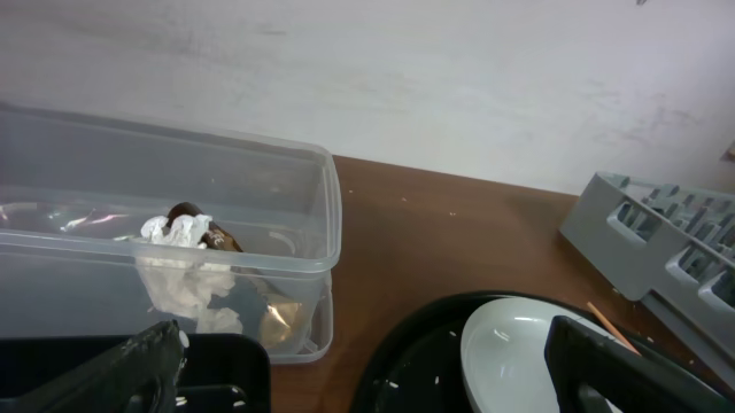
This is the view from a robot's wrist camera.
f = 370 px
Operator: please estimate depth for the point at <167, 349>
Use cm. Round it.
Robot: 9 cm.
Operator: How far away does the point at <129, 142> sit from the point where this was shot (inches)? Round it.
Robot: Maybe 14 in.
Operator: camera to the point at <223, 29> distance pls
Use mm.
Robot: It's roughly 505 mm from the lens.
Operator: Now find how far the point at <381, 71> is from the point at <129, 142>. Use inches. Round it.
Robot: roughly 14 in
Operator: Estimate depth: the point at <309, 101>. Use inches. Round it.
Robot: It's 23 in away.
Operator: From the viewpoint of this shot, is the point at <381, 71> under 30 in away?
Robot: yes
